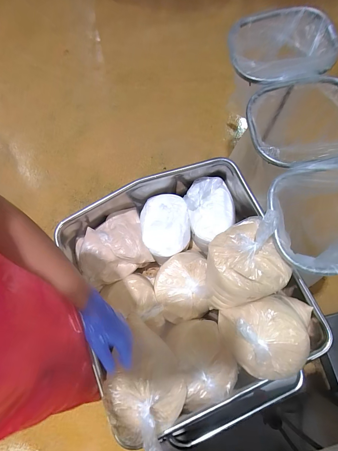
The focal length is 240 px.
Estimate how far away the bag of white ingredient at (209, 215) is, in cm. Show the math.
Opposite edges: (192, 184), (206, 253)
Physical span ≈ 27.3 cm
Span in pixels = √((206 - 192)² + (253 - 184)²) = 70 px
Depth = focal length · physical span / span in pixels = 240 · 27.3 / 70 = 93.6 cm
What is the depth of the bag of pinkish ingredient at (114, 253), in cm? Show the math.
Opposite edges: (78, 265), (141, 231)
Physical span ≈ 26.0 cm
Span in pixels = √((141 - 78)² + (265 - 231)²) = 72 px
Depth = focal length · physical span / span in pixels = 240 · 26.0 / 72 = 86.7 cm
